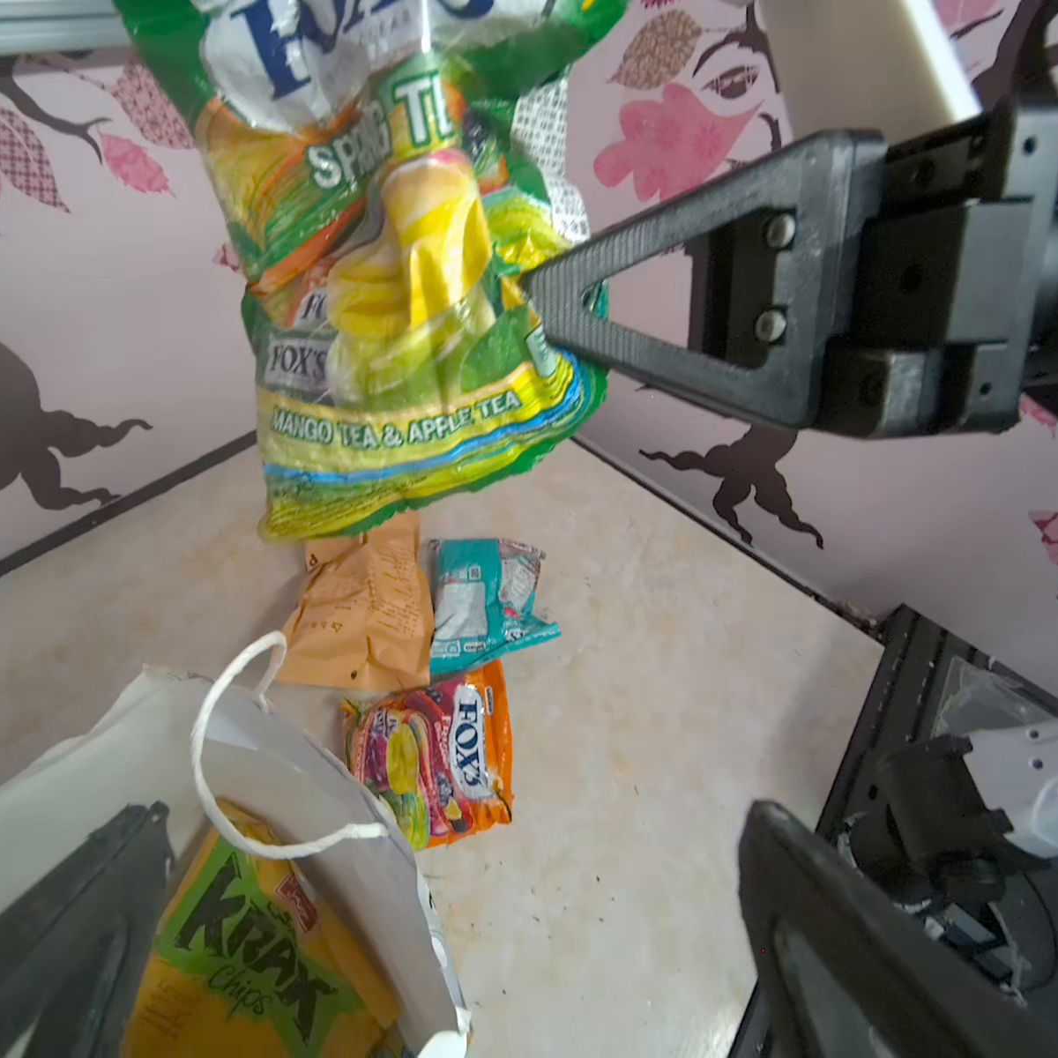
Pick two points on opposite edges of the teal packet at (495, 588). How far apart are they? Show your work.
True span ≈ 11.8 cm
Endpoints: (495, 540), (495, 659)
Apparent span = 659 - 540 = 119 px
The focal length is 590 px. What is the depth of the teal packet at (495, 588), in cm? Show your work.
Depth = focal length × true span / apparent span = 590 × 11.8 / 119 = 58.5 cm
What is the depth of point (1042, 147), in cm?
12.0
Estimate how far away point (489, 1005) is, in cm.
41.3
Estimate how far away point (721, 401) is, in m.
0.16
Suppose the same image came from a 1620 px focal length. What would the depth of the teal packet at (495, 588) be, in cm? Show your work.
Depth = focal length × true span / apparent span = 1620 × 11.8 / 119 = 160.6 cm
